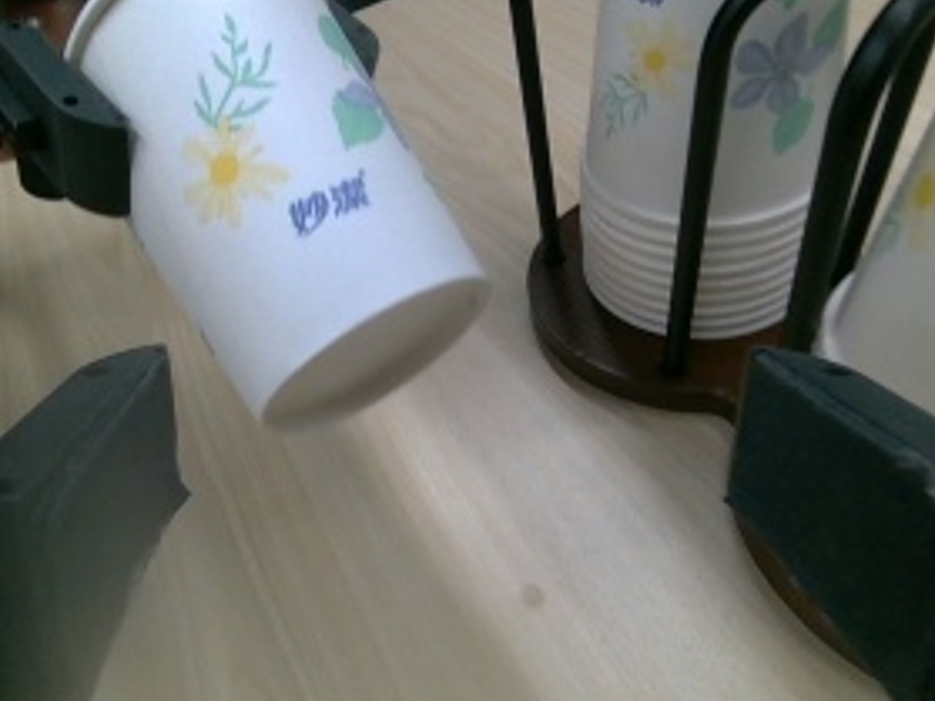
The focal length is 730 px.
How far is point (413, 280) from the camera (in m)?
0.124
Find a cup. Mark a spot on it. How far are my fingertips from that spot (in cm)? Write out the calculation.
Where the fingertips would meet: at (445, 380), depth ≈ 11.2 cm
Cup: at (293, 219), depth ≈ 12.3 cm
Forward = object depth - fingertip depth = 12.3 - 11.2 = 1.1 cm
Right of the fingertips ≈ -2.5 cm
Down from the fingertips ≈ -2.6 cm
Total distance = √(forward² + right² + down²) = √(1.1² + (-2.5)² + (-2.6)²) = 3.8 cm
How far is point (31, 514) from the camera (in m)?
0.062
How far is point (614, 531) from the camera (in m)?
0.201
